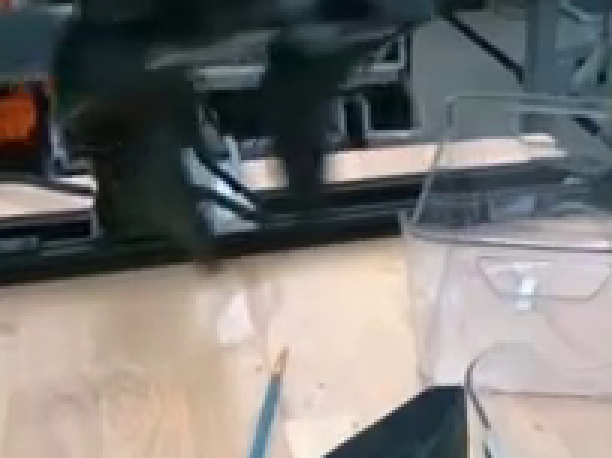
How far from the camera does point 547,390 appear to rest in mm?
565

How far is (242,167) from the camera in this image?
87.0 centimetres

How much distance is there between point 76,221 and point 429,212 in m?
0.260

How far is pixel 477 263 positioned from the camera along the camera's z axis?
0.545 metres

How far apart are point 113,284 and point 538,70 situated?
2449mm

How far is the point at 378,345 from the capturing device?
63.3cm

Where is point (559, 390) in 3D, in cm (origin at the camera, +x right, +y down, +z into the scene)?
(14.9, 9.6, 56.3)

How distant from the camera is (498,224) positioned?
0.786 metres

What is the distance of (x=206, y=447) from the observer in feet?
1.821

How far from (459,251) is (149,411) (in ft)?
0.650

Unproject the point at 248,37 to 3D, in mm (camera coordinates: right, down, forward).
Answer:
(-17, -65, 352)

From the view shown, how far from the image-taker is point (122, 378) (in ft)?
2.051

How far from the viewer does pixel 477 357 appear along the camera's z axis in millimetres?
570

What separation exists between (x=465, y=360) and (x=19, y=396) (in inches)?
10.06

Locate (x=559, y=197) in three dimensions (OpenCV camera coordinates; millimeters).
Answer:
(211, -27, 797)

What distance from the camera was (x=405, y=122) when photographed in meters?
2.561

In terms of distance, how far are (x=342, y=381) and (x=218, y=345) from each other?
90 mm
